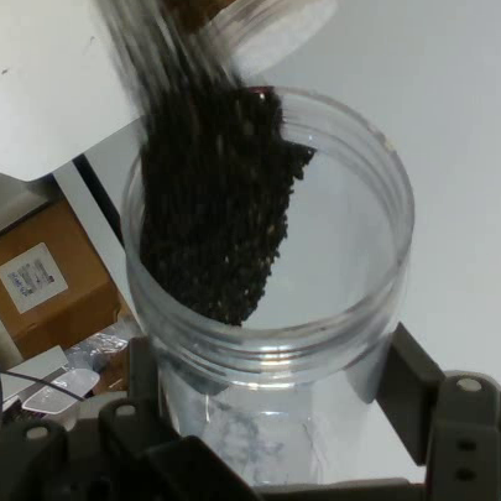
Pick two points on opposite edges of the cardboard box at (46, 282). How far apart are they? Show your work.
Physical size ≈ 23.8 cm
Edges: (14, 227), (80, 340)
Size in pixels = √((80 − 14)² + (340 − 227)²) = 131 px
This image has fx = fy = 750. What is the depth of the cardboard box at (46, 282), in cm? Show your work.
Depth = focal length × physical size ÷ size in pixels = 750 × 23.8 ÷ 131 = 136.3 cm
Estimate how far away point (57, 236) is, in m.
1.342
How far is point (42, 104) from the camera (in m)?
0.605
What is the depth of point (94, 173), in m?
0.957
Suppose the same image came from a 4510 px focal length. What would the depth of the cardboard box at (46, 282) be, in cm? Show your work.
Depth = focal length × physical size ÷ size in pixels = 4510 × 23.8 ÷ 131 = 819.4 cm
